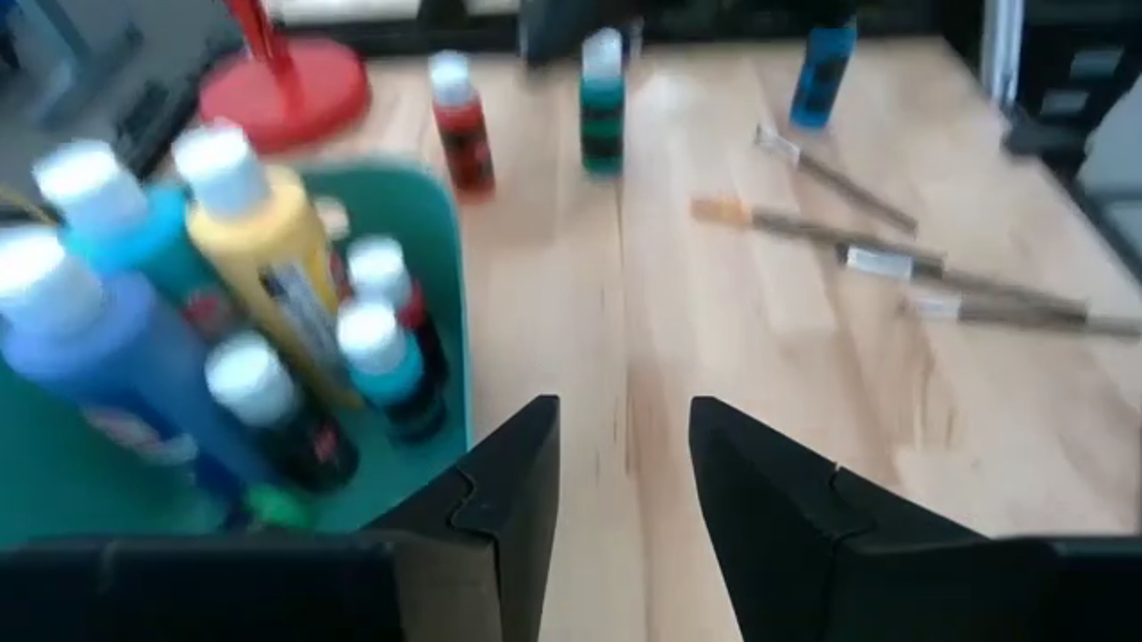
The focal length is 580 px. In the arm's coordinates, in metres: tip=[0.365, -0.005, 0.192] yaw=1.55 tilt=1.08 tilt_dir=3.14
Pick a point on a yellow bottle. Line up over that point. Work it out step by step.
Yellow bottle: pixel (268, 241)
Spot straight below the gripper: below the image
Offset right in the image ≈ -0.136 m
Offset up in the image ≈ 0.121 m
Image right, in the arm's axes = (cos(yaw), sin(yaw)) = (cos(1.55), sin(1.55)) = (0.021, 1.000)
Image up, in the arm's axes = (-sin(yaw), cos(yaw)) = (-1.000, 0.021)
Move = offset right × image right + offset up × image up = -0.136 × (0.021, 1.000) + 0.121 × (-1.000, 0.021) = (-0.124, -0.133) m
Goal = tip + move = (0.365, -0.005) + (-0.124, -0.133) = (0.241, -0.138) m
Distance to move = √((-0.124)² + (-0.133)²) = 0.182 m
Lined up already (within 0.02 m)? 0.182 ≥ 0.02, so no
